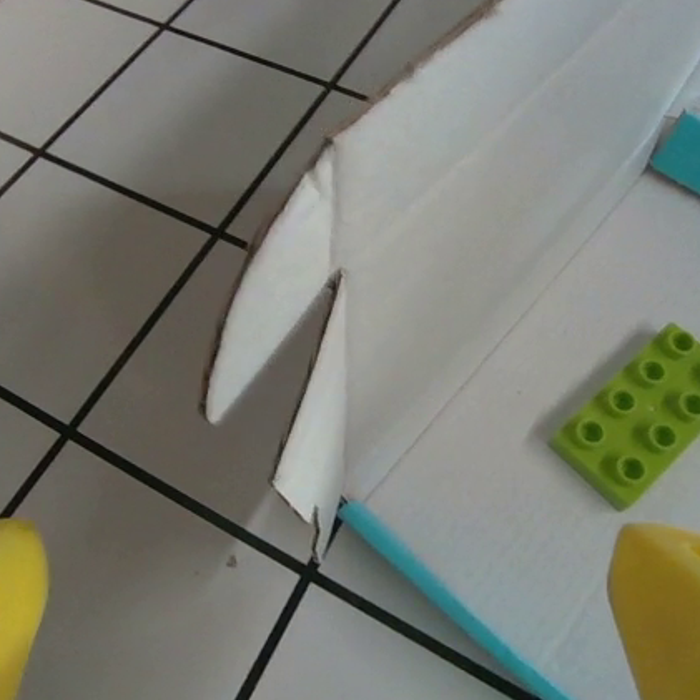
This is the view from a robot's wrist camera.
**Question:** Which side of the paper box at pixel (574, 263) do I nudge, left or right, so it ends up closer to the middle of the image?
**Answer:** Right

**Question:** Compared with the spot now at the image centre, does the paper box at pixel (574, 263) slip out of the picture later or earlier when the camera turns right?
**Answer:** Later

